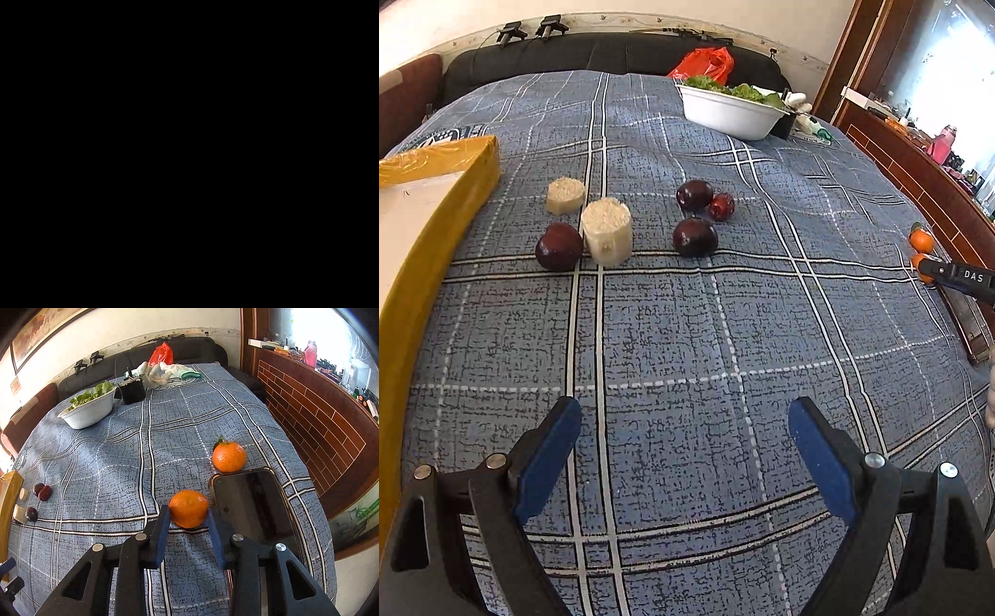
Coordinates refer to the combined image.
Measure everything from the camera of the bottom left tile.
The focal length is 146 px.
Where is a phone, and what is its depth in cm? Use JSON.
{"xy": [251, 504], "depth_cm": 12.7}
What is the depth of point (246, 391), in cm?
27.8
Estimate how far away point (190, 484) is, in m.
0.156
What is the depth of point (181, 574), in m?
0.102
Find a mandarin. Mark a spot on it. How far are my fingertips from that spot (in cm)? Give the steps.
Where the fingertips would meet: at (188, 511), depth ~ 12.9 cm
Mandarin: at (189, 508), depth ~ 11.2 cm
Forward = object depth - fingertip depth = 11.2 - 12.9 = -1.7 cm
Right of the fingertips ~ 0.0 cm
Down from the fingertips ~ -0.8 cm
Total distance = sqrt(forward**2 + right**2 + down**2) = sqrt((-1.7)**2 + 0.0**2 + (-0.8)**2) = 1.9 cm
